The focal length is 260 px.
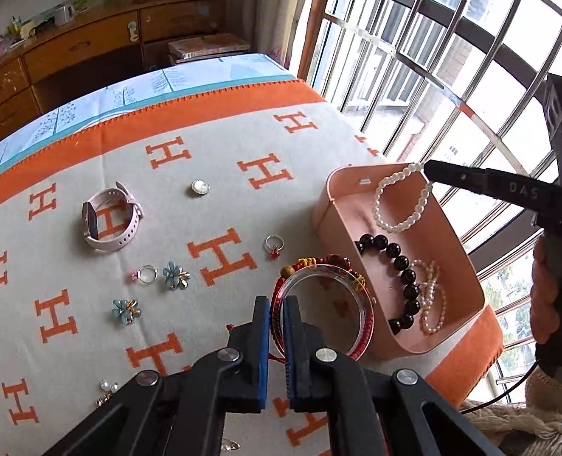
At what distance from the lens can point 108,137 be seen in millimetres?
277

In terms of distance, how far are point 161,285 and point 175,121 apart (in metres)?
0.223

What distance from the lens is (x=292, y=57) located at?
65.1cm

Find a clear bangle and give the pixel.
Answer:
(331, 312)

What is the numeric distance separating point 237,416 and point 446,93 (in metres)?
0.716

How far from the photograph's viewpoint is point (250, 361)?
0.073 m

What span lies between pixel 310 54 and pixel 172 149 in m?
0.836

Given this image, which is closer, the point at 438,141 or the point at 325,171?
the point at 325,171

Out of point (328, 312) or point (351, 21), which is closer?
point (328, 312)

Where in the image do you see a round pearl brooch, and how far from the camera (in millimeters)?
(199, 186), 252 millimeters

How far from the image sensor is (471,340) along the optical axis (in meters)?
0.215

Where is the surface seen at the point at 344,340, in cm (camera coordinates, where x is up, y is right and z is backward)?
(-9.4, 5.4, -20.1)

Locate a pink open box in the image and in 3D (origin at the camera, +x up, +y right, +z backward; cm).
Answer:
[462,290], at (-6.3, 18.9, -21.7)

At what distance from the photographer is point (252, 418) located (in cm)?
15.7

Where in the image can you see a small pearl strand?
(431,294)

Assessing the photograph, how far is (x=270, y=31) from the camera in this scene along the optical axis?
0.601 metres

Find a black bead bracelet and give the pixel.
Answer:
(403, 273)

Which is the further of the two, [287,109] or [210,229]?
[287,109]

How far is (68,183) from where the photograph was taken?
232 mm

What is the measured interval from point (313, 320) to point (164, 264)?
136 millimetres

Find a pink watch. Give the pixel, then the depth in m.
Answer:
(110, 218), 0.221 m

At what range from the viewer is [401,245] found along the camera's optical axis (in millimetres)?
258

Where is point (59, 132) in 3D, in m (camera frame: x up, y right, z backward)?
(0.156, -0.342, -0.276)
